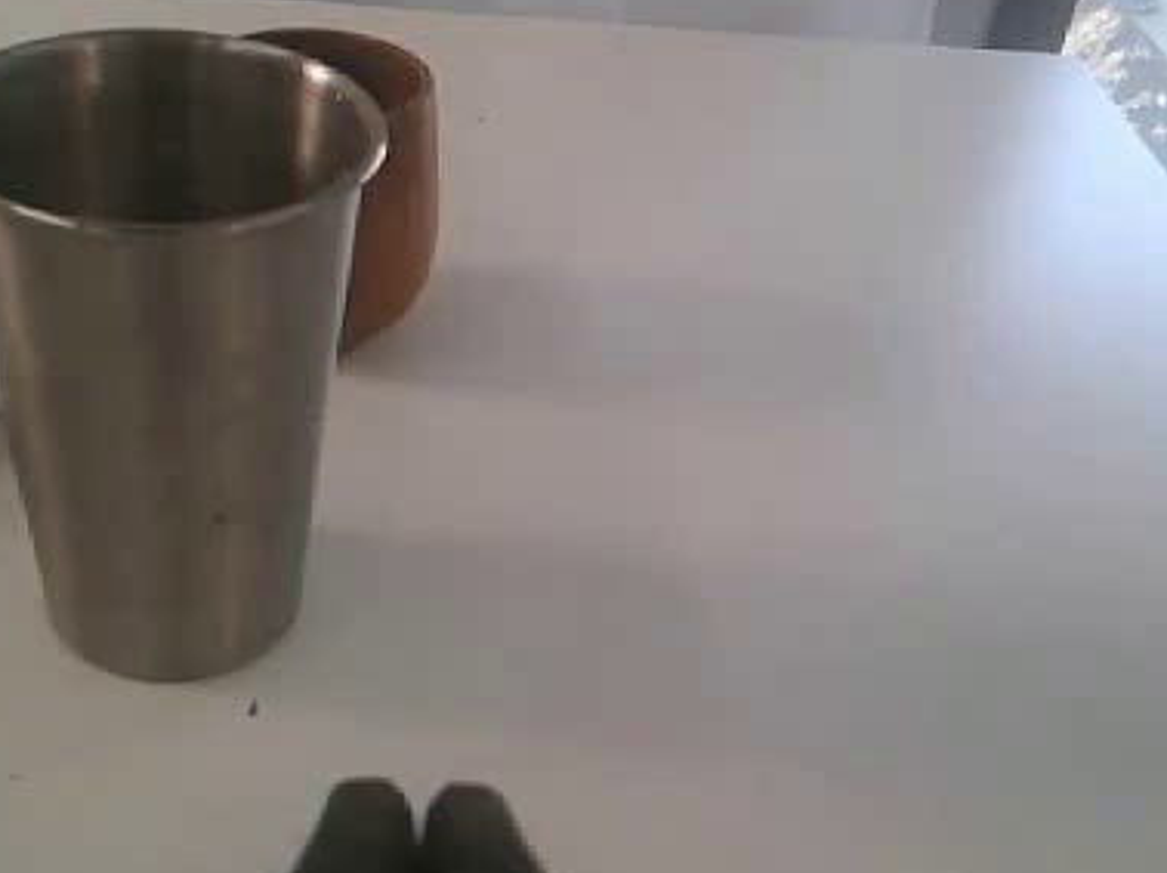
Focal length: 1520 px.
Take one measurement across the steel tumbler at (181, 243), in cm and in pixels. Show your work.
Actual size ~ 13.6 cm
Opposite edges: (121, 31), (290, 625)
Apparent size = sqrt((290 - 121)**2 + (625 - 31)**2) = 618 px
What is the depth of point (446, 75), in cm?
65.7
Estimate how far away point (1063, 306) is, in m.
0.51
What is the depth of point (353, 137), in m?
0.31
